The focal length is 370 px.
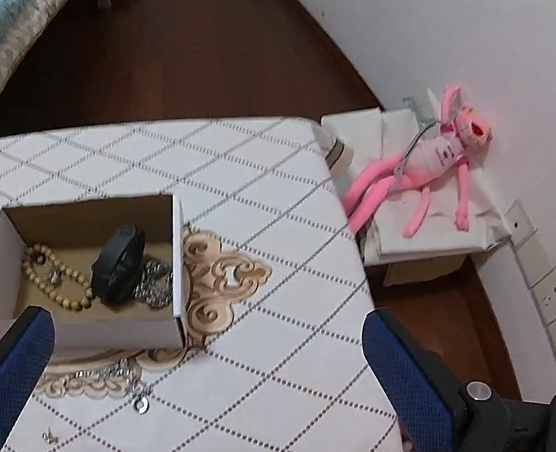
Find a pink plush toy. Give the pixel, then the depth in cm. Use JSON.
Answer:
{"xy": [429, 162], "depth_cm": 79.3}

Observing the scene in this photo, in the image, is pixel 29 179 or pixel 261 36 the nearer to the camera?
pixel 29 179

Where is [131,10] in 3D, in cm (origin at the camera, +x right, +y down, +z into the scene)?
(-79.1, -123.7, 176.0)

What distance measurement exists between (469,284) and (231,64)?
3.950 feet

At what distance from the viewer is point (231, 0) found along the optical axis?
1.930m

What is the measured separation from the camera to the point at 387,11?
1.038 metres

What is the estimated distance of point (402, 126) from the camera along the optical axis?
0.908 meters

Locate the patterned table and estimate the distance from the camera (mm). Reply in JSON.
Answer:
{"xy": [271, 398], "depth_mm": 295}

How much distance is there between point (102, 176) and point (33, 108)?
1098 millimetres

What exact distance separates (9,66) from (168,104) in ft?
2.097

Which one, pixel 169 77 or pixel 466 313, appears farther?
pixel 169 77

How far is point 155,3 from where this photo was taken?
184.1 cm

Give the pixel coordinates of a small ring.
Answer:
[141,405]

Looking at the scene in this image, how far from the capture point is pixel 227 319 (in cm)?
33.3

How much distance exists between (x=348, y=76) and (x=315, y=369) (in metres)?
1.350

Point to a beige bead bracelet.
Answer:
[47,277]

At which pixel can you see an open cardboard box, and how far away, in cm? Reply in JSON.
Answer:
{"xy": [89, 328], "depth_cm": 25.2}

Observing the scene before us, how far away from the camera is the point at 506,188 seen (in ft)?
2.363

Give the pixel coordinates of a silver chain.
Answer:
(156, 283)

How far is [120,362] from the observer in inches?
11.48

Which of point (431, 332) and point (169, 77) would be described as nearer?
point (431, 332)

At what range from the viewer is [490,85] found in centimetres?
70.3

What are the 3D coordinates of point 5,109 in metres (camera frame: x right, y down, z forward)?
(-1.063, -0.460, 1.136)
